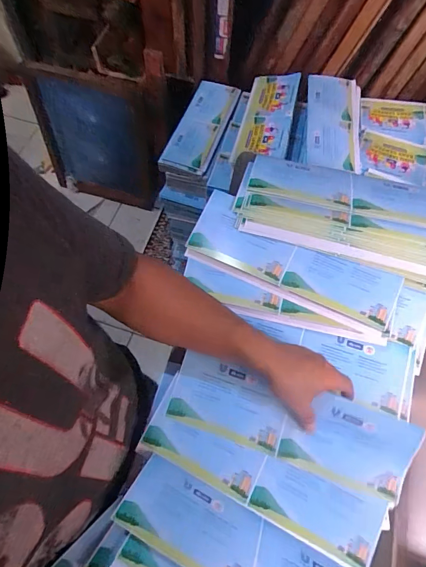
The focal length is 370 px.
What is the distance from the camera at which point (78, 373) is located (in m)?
0.30

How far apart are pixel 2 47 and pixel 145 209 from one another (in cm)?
120.0

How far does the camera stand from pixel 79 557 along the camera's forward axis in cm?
38.9

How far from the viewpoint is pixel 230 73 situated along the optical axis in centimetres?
121.5

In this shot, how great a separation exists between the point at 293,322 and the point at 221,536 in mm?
282

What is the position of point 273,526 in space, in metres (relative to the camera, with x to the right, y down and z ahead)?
(0.073, 0.293, 0.439)

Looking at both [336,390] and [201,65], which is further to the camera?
[201,65]

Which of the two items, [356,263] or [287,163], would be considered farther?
[287,163]

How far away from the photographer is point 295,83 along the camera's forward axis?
2.989 ft

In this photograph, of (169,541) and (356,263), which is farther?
(356,263)

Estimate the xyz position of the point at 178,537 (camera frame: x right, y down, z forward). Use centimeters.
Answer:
(-3.6, 26.2, 37.6)

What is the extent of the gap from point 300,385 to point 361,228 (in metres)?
0.27

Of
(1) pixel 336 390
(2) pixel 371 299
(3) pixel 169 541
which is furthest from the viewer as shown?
(2) pixel 371 299

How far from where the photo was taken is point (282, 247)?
1.773 feet

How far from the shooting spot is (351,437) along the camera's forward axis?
0.46m

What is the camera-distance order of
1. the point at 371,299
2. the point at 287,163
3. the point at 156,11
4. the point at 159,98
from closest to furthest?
the point at 371,299
the point at 287,163
the point at 156,11
the point at 159,98

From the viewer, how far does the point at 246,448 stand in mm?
474

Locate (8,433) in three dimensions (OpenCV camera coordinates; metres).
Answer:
(-0.135, 0.099, 0.241)

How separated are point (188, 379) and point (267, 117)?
27.15 inches

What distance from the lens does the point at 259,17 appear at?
1.02m

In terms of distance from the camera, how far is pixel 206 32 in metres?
1.11

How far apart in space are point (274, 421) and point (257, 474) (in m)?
0.07

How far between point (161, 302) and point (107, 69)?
1.20 m
